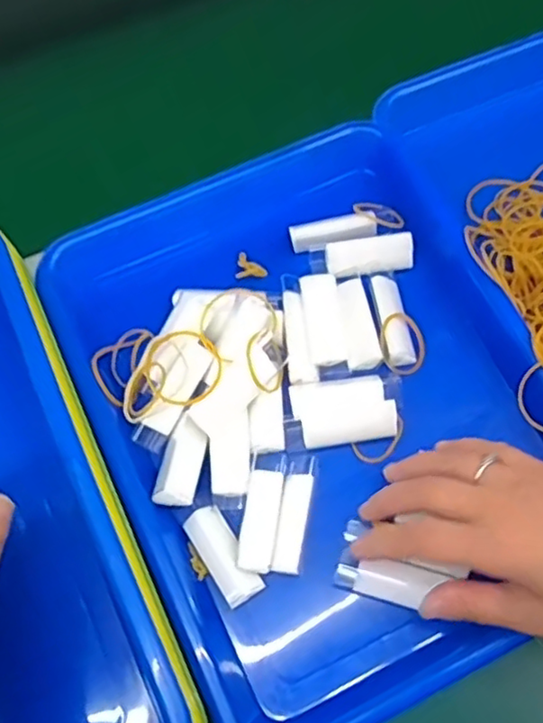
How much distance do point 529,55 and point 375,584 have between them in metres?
0.47

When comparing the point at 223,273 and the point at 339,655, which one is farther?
the point at 223,273

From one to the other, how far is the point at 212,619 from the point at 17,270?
223 mm

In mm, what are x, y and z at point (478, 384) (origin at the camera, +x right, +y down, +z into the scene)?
(128, 14, 379)

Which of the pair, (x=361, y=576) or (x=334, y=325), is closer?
(x=361, y=576)

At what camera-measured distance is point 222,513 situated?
1.163 feet

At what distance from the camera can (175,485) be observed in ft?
1.12

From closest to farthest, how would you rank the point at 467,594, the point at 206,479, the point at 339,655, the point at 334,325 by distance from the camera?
the point at 467,594, the point at 339,655, the point at 206,479, the point at 334,325

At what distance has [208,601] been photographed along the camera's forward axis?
33.1 cm

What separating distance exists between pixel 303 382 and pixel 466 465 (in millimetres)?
116

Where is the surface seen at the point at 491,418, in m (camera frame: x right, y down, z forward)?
(0.134, 0.034, 0.369)

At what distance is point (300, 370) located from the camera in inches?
15.00

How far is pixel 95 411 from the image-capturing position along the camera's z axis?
36.8 cm

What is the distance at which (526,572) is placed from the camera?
0.26 meters

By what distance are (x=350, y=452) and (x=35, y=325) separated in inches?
7.35

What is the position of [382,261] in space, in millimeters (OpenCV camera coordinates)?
(72, -62, 411)

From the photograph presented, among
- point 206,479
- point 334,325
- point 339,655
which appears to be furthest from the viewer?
point 334,325

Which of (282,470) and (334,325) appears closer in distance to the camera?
(282,470)

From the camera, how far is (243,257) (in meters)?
0.42

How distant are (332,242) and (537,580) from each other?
0.24 metres

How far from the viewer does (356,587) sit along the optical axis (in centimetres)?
32.6

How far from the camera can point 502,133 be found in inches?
23.96

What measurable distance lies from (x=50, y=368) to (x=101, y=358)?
0.05 meters
